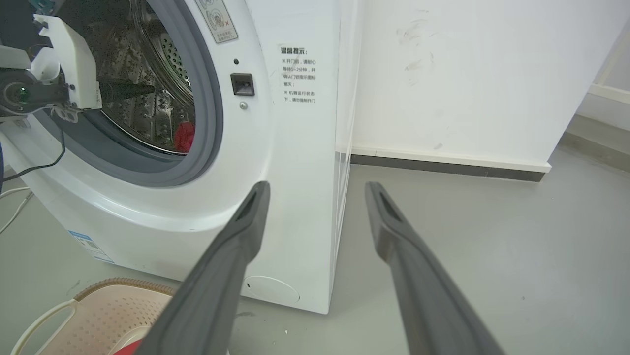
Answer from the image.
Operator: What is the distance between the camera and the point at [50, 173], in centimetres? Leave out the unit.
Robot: 40.7
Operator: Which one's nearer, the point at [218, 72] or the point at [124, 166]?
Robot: point at [218, 72]
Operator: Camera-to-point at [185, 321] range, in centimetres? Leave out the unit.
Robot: 5.6
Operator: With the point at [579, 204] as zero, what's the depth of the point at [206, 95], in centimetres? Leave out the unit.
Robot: -47.8
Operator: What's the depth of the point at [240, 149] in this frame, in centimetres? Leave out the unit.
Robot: 30.2
